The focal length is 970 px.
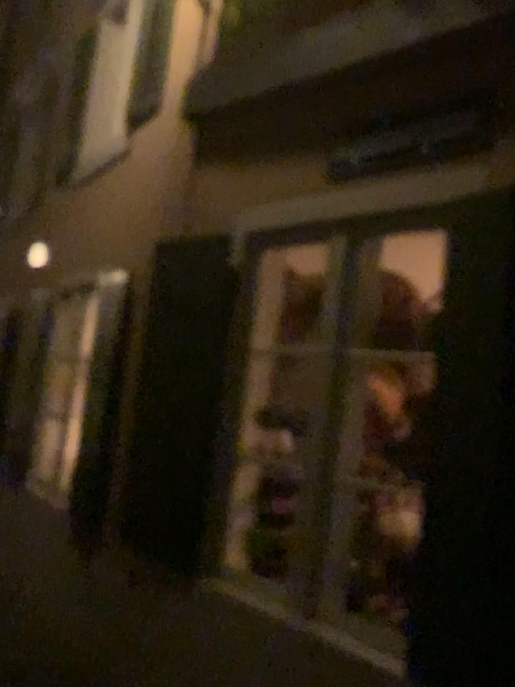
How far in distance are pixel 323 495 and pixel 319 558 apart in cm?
24

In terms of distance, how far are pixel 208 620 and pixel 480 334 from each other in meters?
1.94

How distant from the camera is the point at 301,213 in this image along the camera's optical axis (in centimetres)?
407

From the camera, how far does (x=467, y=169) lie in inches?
128

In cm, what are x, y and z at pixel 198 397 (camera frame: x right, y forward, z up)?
(-27, 449, -24)

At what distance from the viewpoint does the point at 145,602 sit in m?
4.67

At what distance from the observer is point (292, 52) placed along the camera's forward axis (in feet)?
13.2

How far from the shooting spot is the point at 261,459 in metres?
4.45

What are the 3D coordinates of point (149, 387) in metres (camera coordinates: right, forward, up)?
(-0.53, 4.81, -0.22)

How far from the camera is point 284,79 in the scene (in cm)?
409

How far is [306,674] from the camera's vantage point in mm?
3584

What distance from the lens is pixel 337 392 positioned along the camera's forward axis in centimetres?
376

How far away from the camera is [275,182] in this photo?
4.26 m

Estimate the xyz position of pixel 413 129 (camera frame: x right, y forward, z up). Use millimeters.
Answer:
(573, 3503, 787)
